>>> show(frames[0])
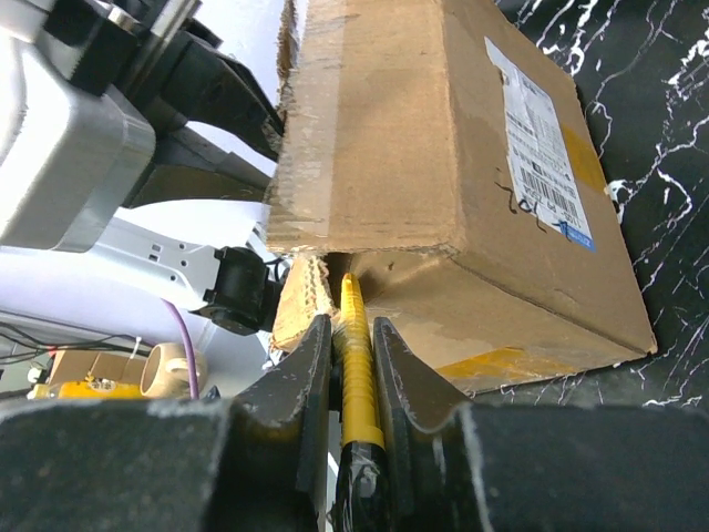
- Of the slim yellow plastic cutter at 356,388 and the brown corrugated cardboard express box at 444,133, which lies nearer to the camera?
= slim yellow plastic cutter
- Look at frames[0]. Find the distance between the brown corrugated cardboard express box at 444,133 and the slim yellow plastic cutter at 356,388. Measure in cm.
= 11.8
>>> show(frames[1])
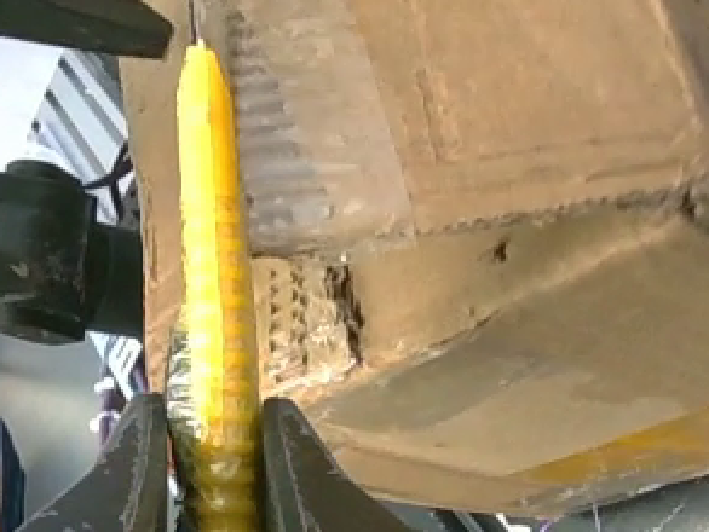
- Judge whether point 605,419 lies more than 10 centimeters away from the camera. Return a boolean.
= True
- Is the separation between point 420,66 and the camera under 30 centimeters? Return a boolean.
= True
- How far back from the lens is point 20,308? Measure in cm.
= 46.5
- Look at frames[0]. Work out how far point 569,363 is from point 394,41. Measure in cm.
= 20.8
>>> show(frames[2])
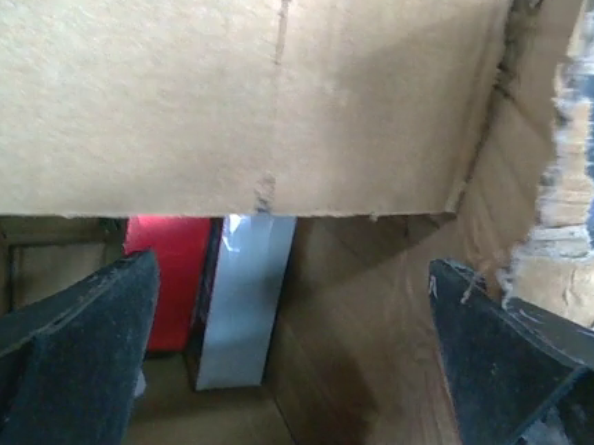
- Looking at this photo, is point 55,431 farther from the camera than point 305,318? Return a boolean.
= False
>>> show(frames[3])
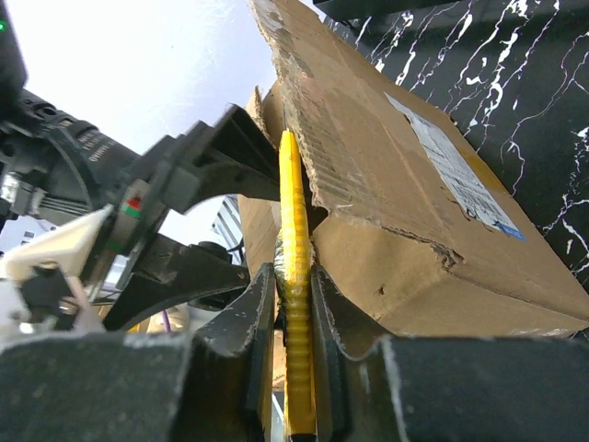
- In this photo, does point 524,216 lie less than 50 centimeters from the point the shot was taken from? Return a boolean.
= True
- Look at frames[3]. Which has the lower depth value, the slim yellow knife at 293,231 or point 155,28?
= slim yellow knife at 293,231
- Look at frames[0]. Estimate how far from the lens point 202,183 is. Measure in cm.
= 18.9
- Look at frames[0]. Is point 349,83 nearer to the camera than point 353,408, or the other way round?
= point 353,408
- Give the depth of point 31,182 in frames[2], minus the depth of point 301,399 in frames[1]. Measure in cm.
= -8.6
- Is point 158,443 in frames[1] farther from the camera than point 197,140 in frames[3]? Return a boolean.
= False
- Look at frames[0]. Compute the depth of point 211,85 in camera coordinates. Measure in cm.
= 15.9
